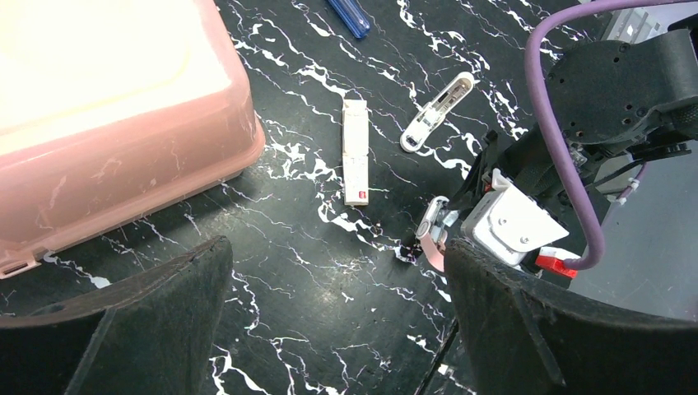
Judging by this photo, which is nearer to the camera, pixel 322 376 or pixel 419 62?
pixel 322 376

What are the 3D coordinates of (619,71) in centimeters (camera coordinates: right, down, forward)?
(15.6, -7.3, 19.8)

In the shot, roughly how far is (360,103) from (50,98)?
318 mm

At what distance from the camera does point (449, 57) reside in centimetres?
48.7

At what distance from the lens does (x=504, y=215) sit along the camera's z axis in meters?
0.237

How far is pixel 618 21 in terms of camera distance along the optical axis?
59.2 centimetres

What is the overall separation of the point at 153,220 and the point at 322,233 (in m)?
0.176

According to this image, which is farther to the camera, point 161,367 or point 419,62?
point 419,62

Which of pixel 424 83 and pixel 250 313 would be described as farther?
pixel 424 83

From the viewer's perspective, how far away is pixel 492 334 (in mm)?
103

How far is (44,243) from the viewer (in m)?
0.233

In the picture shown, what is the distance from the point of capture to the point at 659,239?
550 millimetres

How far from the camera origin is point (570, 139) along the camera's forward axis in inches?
8.30

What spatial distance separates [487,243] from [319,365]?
0.799 ft

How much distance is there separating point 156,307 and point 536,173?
28.3cm

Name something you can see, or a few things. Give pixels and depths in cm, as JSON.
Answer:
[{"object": "staple box", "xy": [355, 151], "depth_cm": 41.2}, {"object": "blue pen", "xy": [349, 16], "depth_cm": 43.9}]

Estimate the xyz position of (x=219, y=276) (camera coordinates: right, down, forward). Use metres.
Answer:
(-0.047, 0.029, 0.135)

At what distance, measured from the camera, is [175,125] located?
191 millimetres
